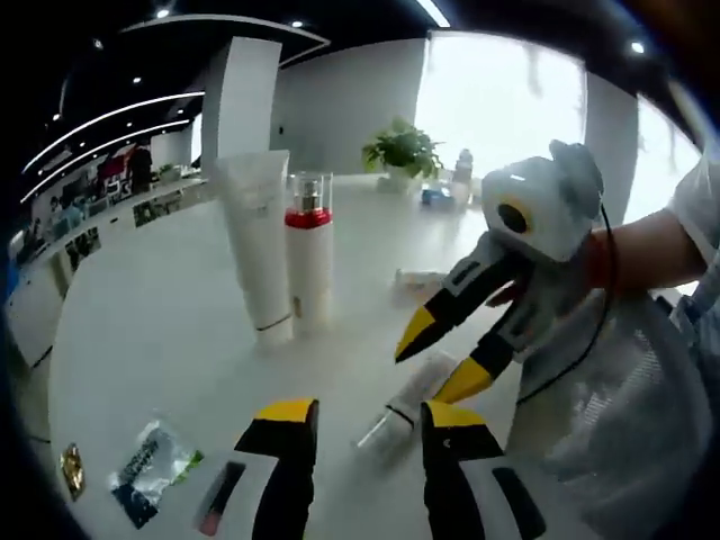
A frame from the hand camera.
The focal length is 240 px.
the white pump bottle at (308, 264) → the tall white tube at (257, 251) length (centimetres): 5.6
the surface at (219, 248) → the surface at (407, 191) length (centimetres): 82.2
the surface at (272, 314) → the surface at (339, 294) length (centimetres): 12.7
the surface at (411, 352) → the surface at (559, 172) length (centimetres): 16.8
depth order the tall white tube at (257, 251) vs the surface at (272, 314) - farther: surface at (272, 314)
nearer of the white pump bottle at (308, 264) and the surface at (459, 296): surface at (459, 296)
